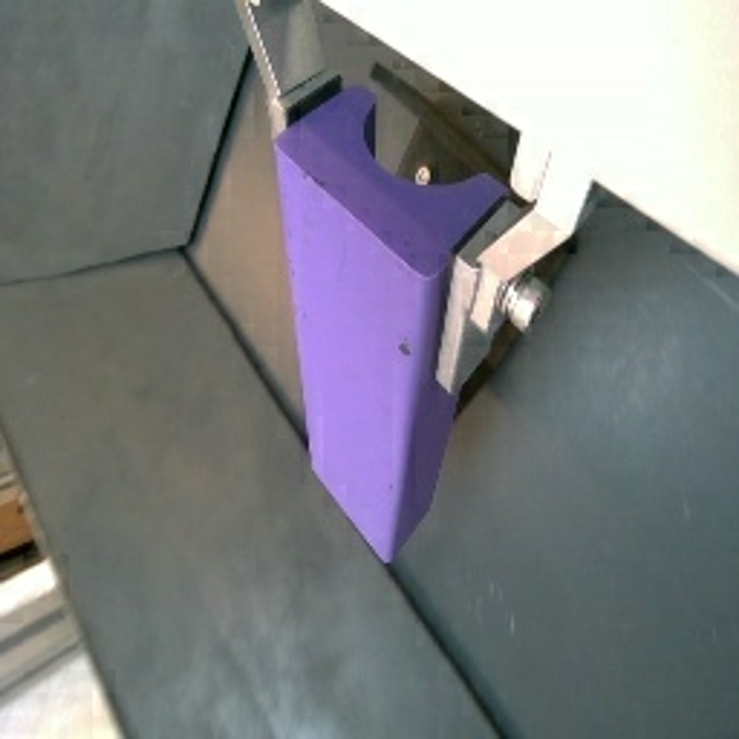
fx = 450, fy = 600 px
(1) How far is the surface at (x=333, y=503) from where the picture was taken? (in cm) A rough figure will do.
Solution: It's about 37 cm away.
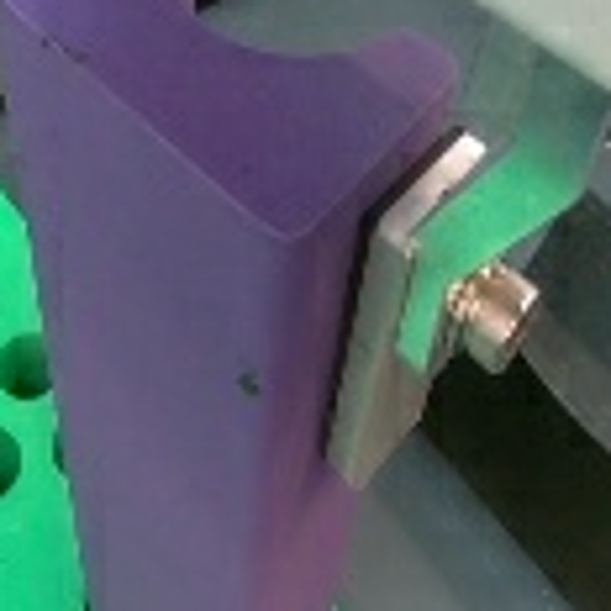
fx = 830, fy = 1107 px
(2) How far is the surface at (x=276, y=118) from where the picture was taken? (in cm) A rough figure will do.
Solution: It's about 11 cm away.
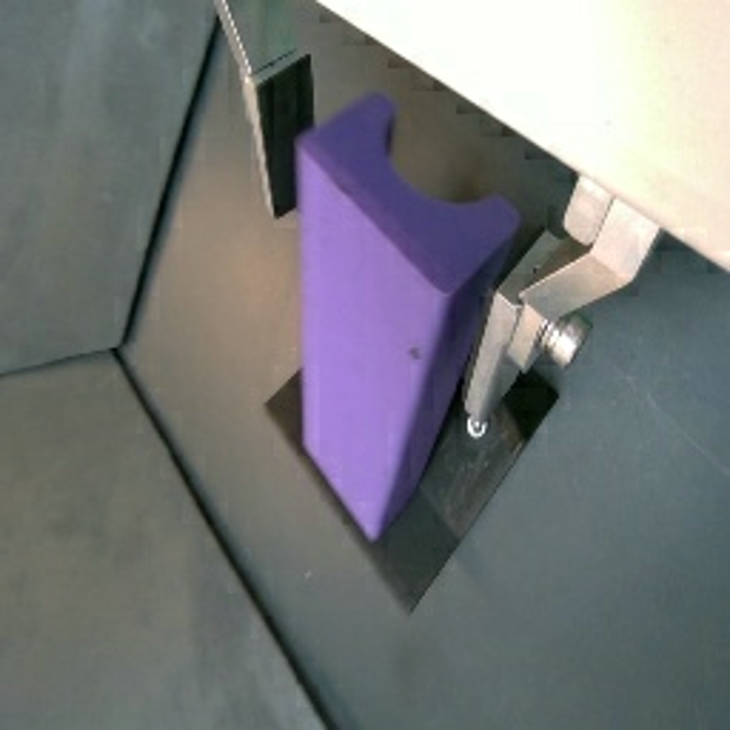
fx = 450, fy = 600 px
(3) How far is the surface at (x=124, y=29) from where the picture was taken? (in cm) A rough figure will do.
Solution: It's about 30 cm away.
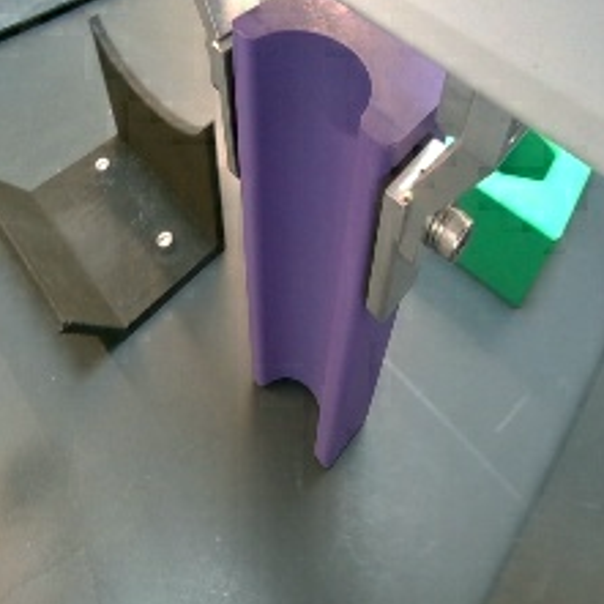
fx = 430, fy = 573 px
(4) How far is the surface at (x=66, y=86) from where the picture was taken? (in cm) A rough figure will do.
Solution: It's about 36 cm away.
